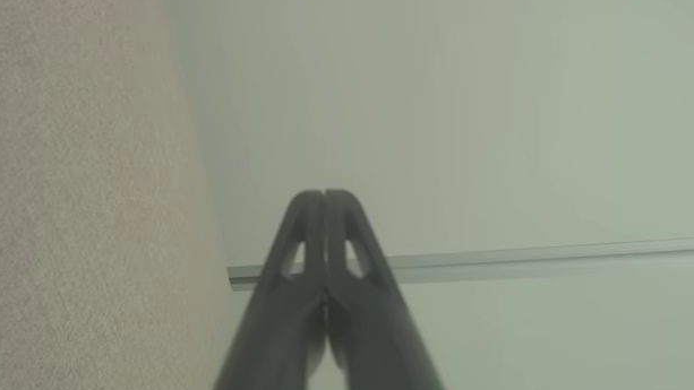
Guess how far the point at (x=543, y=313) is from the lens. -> approx. 40.3 in
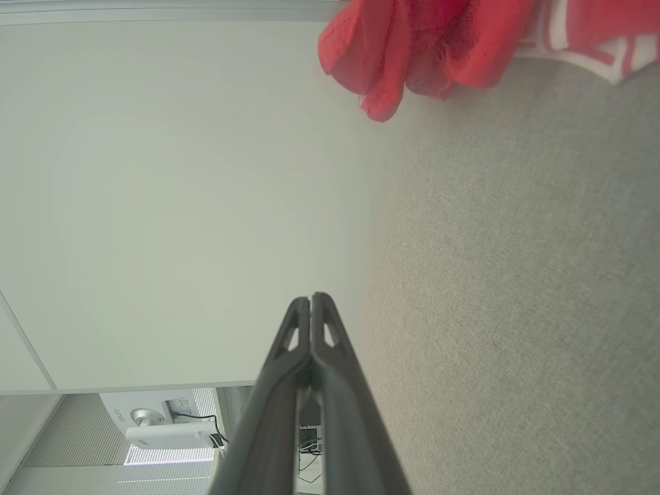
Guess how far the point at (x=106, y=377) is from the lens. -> approx. 38.8 in
